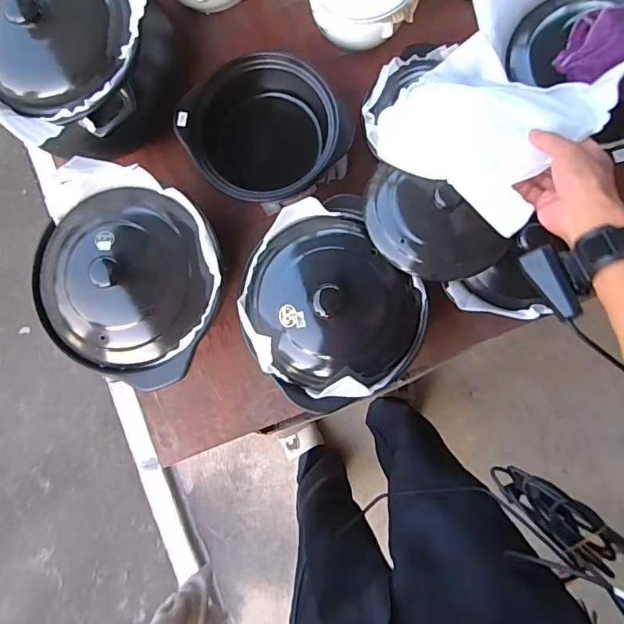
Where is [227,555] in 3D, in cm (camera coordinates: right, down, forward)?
(-22.3, 61.8, 134.7)

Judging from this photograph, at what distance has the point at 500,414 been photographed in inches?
53.20

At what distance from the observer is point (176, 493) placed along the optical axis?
1.33m

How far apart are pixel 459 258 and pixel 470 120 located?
0.584ft

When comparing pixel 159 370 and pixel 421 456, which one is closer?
pixel 159 370

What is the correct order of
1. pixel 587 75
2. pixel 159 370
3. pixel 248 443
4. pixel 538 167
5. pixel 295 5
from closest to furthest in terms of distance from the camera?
pixel 538 167, pixel 587 75, pixel 159 370, pixel 295 5, pixel 248 443

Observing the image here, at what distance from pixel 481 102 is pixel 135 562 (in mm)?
1342

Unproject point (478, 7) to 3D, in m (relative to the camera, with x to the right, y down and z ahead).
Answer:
(0.231, -0.425, 0.665)

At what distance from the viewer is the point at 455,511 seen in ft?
2.25

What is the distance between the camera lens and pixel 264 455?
1.34m

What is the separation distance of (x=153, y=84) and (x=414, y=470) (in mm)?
733

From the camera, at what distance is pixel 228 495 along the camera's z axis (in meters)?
1.35

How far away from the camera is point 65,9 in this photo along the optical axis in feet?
2.02

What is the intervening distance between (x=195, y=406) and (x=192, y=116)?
1.488ft

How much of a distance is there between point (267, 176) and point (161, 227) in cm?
24.6

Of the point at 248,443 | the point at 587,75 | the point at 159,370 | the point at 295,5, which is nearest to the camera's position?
the point at 587,75

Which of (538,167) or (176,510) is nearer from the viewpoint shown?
(538,167)

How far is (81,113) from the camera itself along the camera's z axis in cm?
61.7

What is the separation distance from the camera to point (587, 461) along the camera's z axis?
4.210ft

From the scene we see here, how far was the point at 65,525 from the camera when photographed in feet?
4.38

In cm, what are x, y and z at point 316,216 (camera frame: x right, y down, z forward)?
(0.4, -13.4, 67.9)

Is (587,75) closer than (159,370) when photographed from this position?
Yes

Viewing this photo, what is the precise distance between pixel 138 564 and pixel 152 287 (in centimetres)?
98.8
